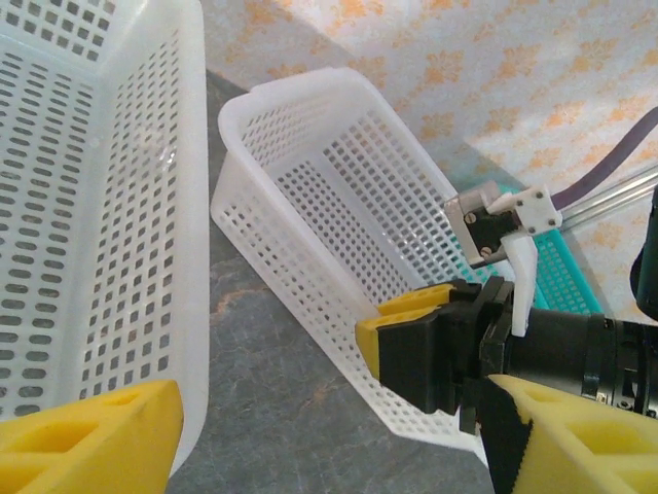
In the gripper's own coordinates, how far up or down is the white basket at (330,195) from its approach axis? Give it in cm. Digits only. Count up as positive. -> -8.0
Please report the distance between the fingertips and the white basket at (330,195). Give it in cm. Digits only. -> 39.8
